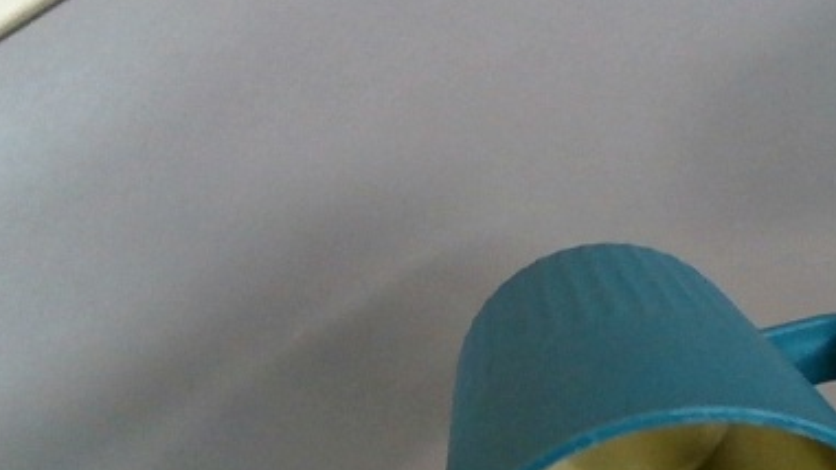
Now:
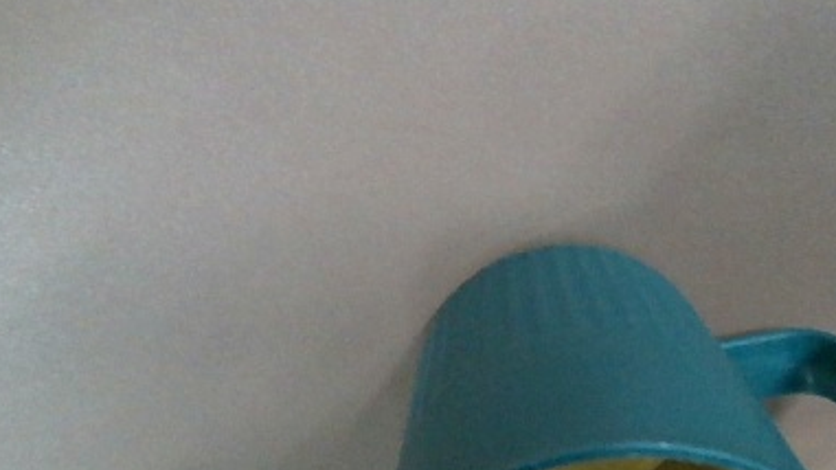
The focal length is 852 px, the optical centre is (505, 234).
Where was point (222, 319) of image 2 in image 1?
out of view
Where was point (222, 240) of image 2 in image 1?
out of view
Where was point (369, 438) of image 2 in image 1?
out of view
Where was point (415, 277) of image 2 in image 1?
out of view
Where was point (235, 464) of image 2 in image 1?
out of view
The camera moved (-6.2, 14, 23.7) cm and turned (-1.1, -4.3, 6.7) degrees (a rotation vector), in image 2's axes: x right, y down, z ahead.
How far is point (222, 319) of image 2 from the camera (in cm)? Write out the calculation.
Same point in image 1: out of view, so can't triangulate
Depth by eye ≈ 21.2 cm
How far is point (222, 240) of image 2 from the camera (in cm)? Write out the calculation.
Same point in image 1: out of view, so can't triangulate
Depth by eye ≈ 20.5 cm
